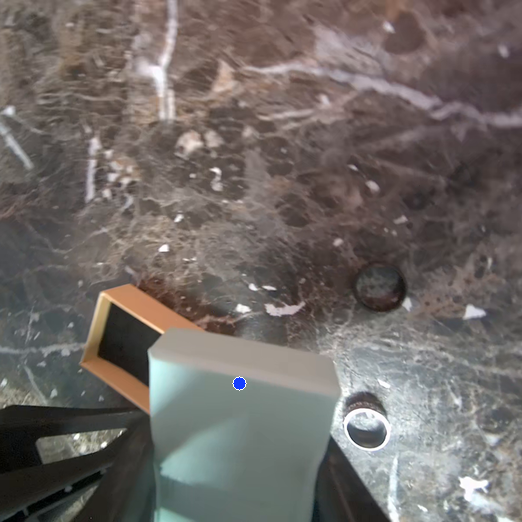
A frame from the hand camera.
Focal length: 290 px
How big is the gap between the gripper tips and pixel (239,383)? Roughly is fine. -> 29 millimetres
